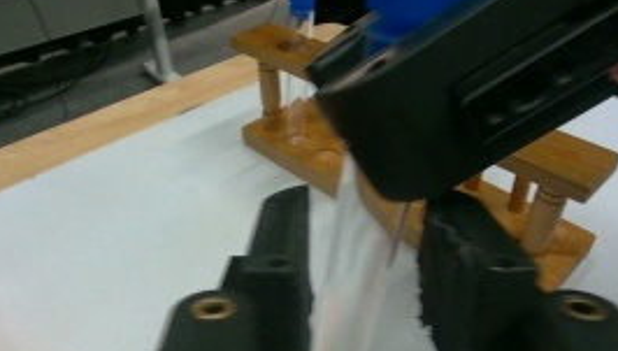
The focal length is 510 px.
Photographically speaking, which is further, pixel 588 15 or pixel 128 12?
pixel 128 12

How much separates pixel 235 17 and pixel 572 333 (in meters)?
2.479

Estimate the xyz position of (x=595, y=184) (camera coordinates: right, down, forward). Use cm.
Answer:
(12.1, 0.4, 21.0)

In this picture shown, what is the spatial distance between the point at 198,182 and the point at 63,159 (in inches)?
5.65

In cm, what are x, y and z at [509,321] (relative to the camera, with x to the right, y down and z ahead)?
(3.0, 2.2, 7.3)

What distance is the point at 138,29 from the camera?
7.365 ft

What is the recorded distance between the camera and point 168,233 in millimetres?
316

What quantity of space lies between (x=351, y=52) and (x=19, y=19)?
67.73 inches

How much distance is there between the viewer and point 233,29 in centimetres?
229.3

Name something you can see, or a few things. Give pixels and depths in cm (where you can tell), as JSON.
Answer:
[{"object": "clear test tube", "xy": [351, 307]}, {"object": "wooden stand", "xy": [551, 159], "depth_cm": 22.1}]

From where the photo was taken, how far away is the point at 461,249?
0.256 ft

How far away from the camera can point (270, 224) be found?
9.1 cm

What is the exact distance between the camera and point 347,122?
0.078 meters

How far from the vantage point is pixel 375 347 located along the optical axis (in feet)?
0.798

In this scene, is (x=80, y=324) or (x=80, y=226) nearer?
(x=80, y=324)

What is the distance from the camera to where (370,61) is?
8.2cm

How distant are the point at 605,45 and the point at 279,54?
0.261 m

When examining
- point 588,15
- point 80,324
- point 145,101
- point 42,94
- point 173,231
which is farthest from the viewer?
point 42,94
